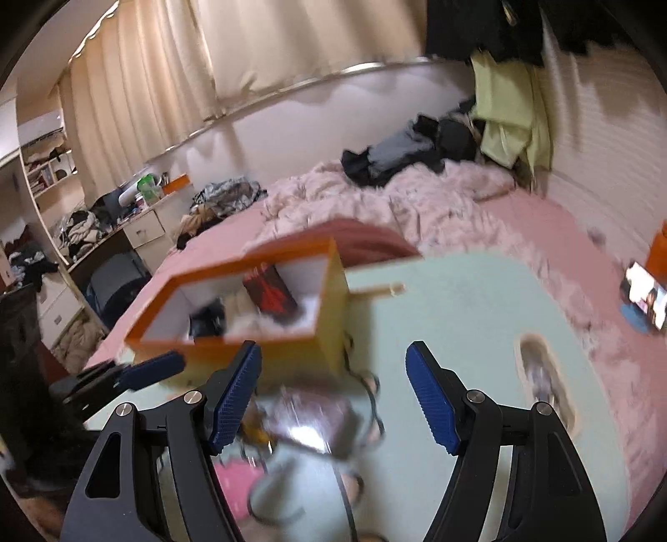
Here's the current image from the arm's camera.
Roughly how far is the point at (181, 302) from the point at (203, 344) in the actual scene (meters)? 0.152 m
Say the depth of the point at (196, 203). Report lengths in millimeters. 1176 mm
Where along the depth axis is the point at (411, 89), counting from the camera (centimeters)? 88.3 cm
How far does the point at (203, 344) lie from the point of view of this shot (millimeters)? 167 mm
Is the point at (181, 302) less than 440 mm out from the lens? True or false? true
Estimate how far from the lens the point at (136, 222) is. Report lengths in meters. 1.112 m
